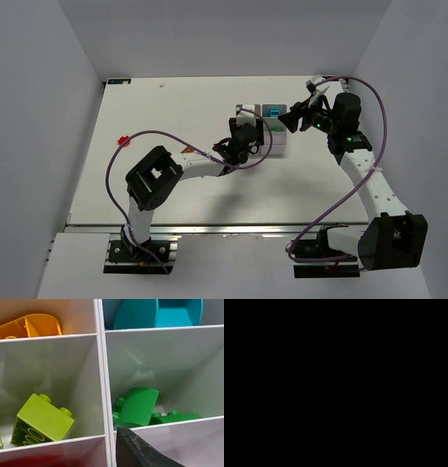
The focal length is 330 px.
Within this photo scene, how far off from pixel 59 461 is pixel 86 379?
5.4cm

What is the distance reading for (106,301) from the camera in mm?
229

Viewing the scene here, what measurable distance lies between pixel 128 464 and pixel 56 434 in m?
0.084

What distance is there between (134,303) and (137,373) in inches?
1.99

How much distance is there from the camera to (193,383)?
26.6 centimetres

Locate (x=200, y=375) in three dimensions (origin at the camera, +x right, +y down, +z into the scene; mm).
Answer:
(64, -5, 257)

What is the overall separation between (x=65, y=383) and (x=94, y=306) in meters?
0.063

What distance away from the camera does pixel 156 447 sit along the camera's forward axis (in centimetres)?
25.4

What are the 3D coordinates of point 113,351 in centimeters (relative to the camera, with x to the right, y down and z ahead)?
(0.0, -1.9, 20.2)

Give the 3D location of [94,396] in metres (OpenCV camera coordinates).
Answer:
(-0.010, 0.008, 0.190)

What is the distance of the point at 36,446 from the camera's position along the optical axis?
0.545 feet

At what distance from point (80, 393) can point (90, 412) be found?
0.018m

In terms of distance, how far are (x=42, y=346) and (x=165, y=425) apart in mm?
83

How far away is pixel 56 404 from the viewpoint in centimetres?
24.0

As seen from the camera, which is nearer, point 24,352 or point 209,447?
point 24,352

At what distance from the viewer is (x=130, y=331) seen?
18.7 centimetres

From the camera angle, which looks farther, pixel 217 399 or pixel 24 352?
pixel 217 399

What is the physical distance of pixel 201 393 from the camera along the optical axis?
0.259m

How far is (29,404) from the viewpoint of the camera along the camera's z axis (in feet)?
0.651

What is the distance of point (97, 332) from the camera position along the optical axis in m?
0.179
